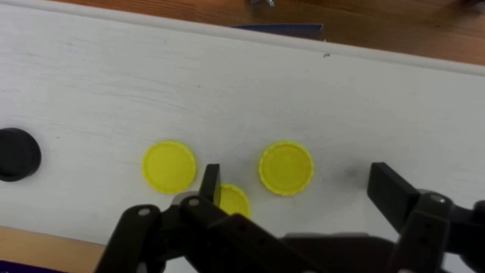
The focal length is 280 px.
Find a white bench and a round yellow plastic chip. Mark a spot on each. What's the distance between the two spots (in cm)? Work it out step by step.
White bench: at (114, 75), depth ≈ 16.0 cm
Round yellow plastic chip: at (286, 167), depth ≈ 16.3 cm
Gap across the image ≈ 11.3 cm
Depth gap = 16.3 - 16.0 = 0.3 cm
Distance = √(gap across the image² + depth gap²) = √(11.3² + 0.3²) = 11.3 cm
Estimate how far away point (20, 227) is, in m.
0.18
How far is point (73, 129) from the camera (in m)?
0.17
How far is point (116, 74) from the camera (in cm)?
16.0
